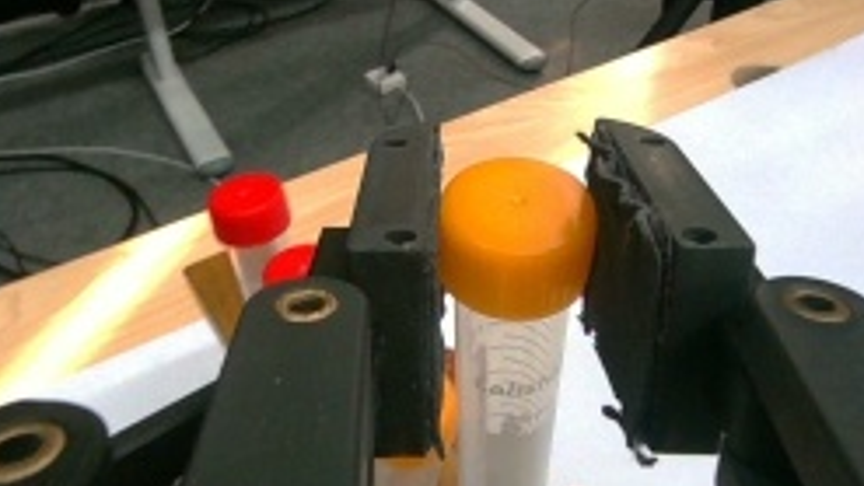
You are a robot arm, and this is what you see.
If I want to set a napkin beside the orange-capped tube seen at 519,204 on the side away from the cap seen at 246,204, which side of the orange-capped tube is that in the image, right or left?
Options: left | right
right
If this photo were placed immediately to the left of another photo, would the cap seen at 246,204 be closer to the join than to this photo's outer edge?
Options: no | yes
no
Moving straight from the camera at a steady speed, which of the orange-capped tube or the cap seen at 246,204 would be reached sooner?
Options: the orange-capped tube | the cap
the orange-capped tube
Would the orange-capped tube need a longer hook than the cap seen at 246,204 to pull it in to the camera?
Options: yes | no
no
